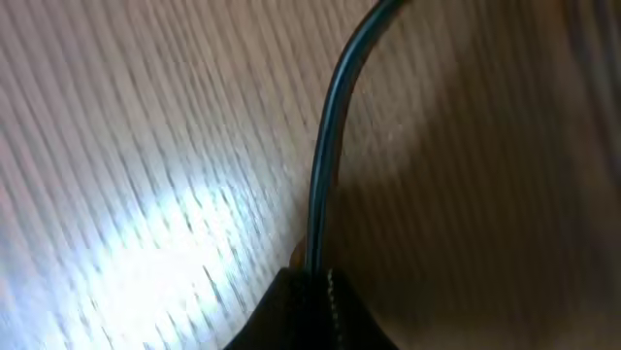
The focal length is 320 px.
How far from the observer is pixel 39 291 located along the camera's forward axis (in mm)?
101

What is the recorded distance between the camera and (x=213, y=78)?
0.298 feet

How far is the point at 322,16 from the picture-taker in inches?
3.46

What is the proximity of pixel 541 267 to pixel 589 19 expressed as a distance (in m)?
0.07

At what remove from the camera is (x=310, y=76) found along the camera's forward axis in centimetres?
9.0

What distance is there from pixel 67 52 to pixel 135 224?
5.3 centimetres

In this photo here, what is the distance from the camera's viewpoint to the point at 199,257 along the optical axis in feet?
0.32

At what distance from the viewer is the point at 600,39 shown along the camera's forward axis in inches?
3.42

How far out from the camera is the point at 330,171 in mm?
89

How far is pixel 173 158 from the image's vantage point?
0.09 metres

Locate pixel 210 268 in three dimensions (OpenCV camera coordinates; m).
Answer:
(-0.032, 0.029, 0.099)

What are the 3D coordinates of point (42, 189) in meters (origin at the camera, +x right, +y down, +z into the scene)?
(-0.083, 0.004, 0.096)

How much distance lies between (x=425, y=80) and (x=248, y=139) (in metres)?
0.05

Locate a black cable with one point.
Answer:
[325, 146]

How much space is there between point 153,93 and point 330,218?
0.208 ft
